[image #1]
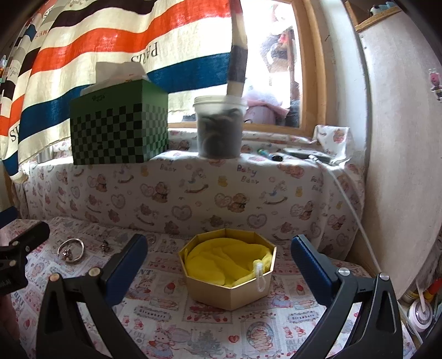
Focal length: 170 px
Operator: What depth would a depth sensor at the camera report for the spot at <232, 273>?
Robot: 0.20m
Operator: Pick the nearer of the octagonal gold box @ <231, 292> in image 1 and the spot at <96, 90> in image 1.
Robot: The octagonal gold box @ <231, 292> in image 1
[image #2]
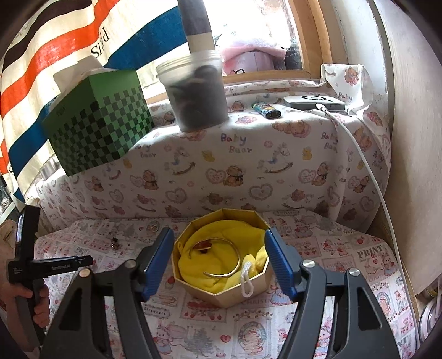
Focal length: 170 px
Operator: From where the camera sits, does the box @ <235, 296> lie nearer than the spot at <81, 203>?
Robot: Yes
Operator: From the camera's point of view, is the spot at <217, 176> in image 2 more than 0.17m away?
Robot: Yes
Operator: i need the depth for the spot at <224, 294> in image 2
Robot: 0.13m
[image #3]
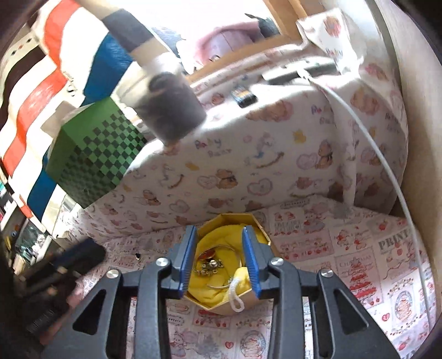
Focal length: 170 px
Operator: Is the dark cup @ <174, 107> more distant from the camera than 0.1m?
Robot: Yes
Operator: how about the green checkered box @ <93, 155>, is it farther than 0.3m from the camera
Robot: No
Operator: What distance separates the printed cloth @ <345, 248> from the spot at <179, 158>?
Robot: 0.23m
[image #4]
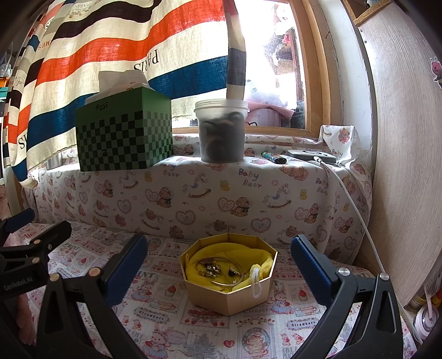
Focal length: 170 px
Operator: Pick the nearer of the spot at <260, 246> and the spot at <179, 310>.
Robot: The spot at <179, 310>
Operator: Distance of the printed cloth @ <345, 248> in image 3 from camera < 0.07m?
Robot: No
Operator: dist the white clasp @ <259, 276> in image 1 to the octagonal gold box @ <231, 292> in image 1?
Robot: 0.03m
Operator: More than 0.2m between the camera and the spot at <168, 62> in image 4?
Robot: Yes
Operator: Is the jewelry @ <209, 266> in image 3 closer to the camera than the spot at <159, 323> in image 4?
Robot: No
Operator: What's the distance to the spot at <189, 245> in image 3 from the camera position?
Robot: 0.10m
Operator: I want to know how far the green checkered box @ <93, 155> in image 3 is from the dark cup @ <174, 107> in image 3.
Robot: 0.14m
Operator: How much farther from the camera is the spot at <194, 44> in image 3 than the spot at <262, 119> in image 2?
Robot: 0.05m
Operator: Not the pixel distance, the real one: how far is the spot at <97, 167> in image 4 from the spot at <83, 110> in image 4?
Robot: 0.12m
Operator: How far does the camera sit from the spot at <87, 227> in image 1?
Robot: 0.28m
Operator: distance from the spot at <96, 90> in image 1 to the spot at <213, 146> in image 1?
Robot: 0.23m
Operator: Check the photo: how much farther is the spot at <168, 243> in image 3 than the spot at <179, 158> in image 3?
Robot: 0.09m
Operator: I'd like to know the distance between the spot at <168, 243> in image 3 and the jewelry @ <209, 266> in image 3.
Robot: 0.13m
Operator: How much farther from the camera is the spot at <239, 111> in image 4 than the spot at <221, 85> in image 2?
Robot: 0.05m
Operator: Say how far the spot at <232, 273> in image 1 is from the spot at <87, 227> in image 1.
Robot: 0.32m
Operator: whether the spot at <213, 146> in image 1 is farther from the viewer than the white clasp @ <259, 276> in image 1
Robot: Yes
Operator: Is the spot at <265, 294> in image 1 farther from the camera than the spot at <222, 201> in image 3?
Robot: No
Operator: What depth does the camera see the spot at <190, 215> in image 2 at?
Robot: 0.29m
